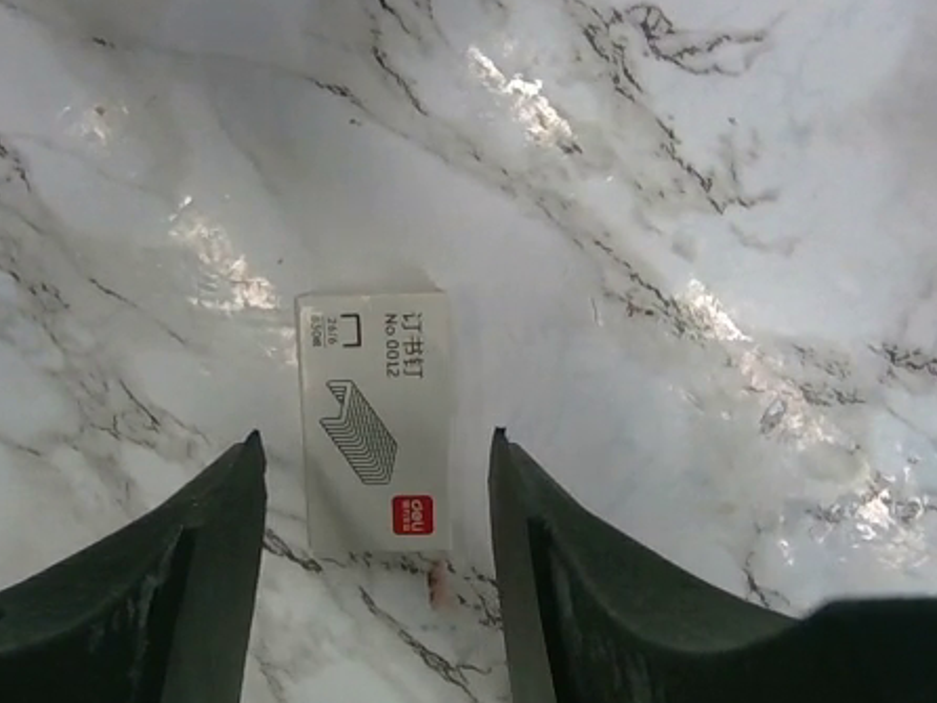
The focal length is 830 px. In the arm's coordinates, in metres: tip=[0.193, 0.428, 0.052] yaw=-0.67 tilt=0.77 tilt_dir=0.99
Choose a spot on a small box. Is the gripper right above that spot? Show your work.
Small box: pixel (377, 368)
Going straight down, the gripper lands at: (388, 437)
Offset right in the picture ~ -0.003 m
Offset up in the picture ~ 0.015 m
Picture right, in the arm's axes = (cos(yaw), sin(yaw)) = (cos(-0.67), sin(-0.67)) = (0.784, -0.621)
Picture up, in the arm's axes = (-sin(yaw), cos(yaw)) = (0.621, 0.784)
Move = offset right * picture right + offset up * picture up = -0.003 * (0.784, -0.621) + 0.015 * (0.621, 0.784) = (0.007, 0.014) m
Target = tip + move = (0.193, 0.428) + (0.007, 0.014) = (0.200, 0.442) m
Distance to move = sqrt(0.007**2 + 0.014**2) = 0.016 m
Lined up (within 0.02 m)? 0.016 < 0.02, so yes
